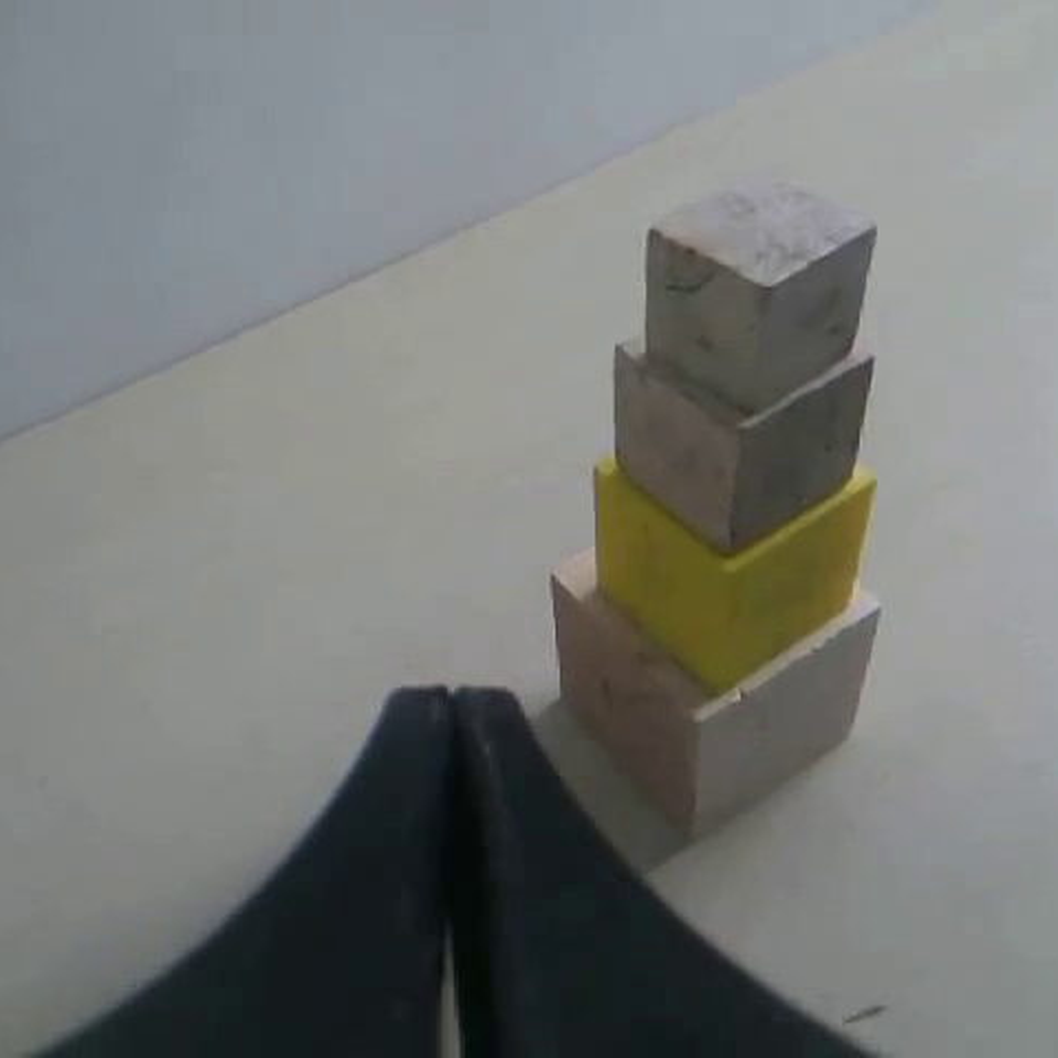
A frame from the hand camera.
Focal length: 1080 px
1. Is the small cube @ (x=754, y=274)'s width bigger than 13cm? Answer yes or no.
no
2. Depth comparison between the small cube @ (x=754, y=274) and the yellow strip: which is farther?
the yellow strip
